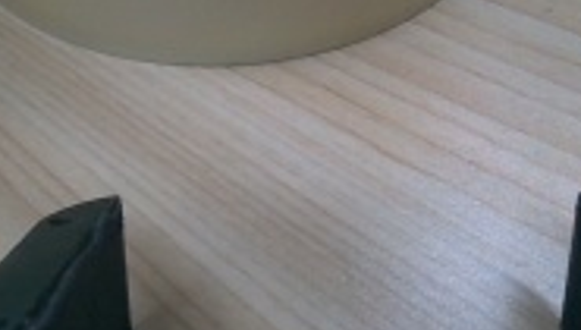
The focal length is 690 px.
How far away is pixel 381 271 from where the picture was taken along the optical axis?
0.110 metres

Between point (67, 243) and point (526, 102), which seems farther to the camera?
point (526, 102)

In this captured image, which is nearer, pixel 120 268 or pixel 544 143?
pixel 120 268

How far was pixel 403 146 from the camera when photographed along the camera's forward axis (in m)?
0.123

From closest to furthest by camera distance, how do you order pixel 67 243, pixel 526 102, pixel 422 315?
pixel 67 243 < pixel 422 315 < pixel 526 102

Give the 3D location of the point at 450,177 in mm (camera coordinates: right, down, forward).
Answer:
(28, 2, 120)

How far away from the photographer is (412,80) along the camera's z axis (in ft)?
0.431

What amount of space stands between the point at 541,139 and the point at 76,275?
0.287ft

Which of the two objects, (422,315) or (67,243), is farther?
(422,315)

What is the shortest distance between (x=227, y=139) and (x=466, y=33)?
53mm

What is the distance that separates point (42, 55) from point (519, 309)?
100 mm

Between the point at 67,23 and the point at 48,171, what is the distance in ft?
0.099

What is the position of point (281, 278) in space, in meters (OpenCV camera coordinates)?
(-0.002, 0.018, 0.110)

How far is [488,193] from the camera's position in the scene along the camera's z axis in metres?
0.118

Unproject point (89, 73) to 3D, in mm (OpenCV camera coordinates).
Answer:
(-39, -18, 133)

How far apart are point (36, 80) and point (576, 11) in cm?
10.9

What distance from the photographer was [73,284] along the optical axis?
0.071m

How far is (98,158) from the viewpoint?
0.122 m

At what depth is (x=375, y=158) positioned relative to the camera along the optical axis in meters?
0.122

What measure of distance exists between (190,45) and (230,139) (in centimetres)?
2.0

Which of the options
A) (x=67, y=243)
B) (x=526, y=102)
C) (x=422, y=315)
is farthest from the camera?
(x=526, y=102)

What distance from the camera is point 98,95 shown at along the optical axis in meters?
0.130

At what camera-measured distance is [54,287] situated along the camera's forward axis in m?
0.067
